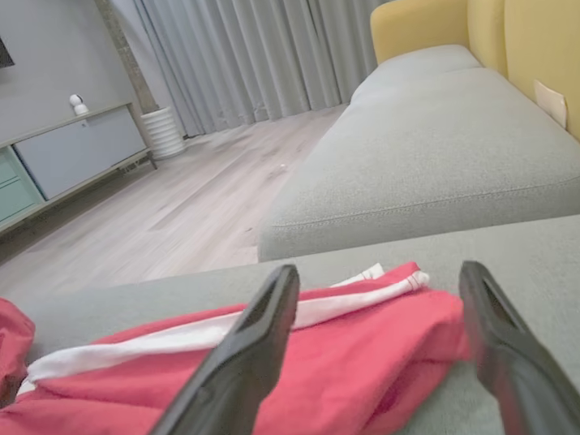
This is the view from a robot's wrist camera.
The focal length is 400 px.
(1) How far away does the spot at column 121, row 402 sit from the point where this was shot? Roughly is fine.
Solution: Its depth is about 25 cm.
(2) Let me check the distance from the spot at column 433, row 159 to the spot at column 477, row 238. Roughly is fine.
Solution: Roughly 29 cm.
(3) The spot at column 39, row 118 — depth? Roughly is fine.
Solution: Approximately 291 cm.
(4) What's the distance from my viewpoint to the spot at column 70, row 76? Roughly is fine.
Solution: Approximately 319 cm.
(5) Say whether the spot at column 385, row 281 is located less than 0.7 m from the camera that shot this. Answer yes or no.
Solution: Yes
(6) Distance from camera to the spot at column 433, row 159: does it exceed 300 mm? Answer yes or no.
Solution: Yes
